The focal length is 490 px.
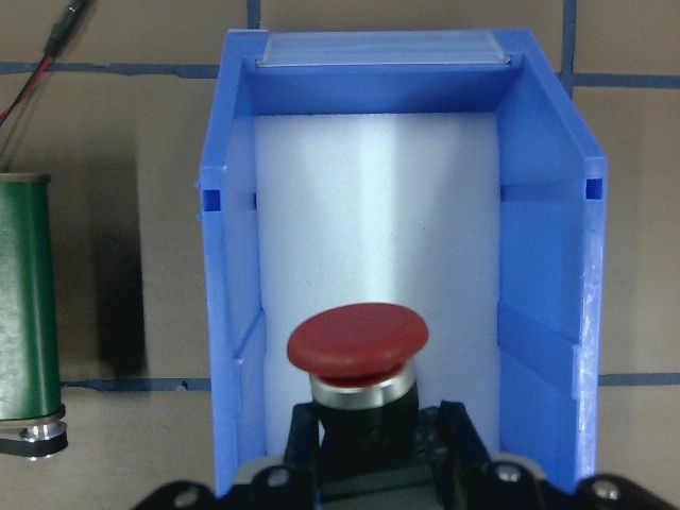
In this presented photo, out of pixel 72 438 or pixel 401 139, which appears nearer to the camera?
pixel 401 139

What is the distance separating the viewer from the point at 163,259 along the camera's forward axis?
1.228ft

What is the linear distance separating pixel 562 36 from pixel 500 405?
0.280m

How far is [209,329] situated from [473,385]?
0.690 feet

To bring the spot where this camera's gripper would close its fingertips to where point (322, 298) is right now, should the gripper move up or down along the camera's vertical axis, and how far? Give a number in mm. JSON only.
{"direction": "up", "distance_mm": 27}

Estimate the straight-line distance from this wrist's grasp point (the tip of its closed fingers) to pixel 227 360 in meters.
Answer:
0.109

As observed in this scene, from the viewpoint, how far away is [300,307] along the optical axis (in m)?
0.351

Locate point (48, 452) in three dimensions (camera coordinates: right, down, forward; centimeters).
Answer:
(-18.8, 12.6, 31.4)

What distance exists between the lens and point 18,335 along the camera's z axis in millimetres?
305

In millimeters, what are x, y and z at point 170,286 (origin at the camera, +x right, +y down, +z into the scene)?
(-131, 24, 377)

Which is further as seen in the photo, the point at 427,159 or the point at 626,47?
the point at 626,47

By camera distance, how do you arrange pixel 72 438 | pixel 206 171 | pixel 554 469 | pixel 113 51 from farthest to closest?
1. pixel 72 438
2. pixel 113 51
3. pixel 554 469
4. pixel 206 171

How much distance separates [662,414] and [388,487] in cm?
37.9

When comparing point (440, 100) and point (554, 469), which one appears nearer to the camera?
point (554, 469)

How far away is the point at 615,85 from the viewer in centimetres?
37.6

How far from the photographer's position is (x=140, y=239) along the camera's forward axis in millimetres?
372

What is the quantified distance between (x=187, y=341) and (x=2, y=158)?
0.191 m

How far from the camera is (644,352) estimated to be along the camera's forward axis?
400 mm

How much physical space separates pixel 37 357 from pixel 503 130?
338 mm

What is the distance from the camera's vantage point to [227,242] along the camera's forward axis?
0.243 meters

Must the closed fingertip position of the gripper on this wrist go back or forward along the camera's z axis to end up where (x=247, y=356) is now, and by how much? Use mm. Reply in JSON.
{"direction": "forward", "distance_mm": 114}

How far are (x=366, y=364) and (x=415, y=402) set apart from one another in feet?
0.081

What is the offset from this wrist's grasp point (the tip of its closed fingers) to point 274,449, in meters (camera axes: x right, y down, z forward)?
(-0.061, 0.085, 0.201)

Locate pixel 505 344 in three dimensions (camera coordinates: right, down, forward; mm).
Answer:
(115, 63, 350)

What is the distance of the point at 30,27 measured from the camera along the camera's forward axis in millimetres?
353

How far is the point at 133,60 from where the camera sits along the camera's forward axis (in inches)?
14.13

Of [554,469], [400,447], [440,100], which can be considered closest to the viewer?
[400,447]
